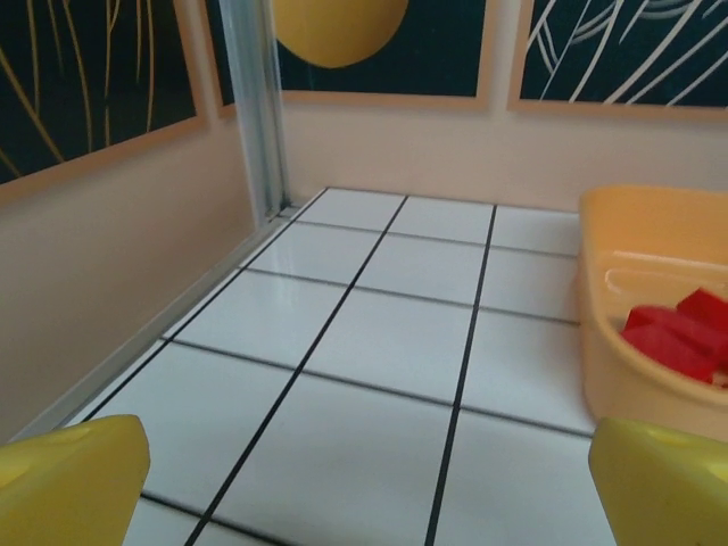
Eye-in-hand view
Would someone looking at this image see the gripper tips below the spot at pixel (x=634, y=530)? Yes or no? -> no
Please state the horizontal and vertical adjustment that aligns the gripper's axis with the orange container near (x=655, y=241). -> right 0.234 m / down 0.063 m
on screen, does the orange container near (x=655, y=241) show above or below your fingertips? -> above
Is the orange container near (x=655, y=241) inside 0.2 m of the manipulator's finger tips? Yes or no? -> no
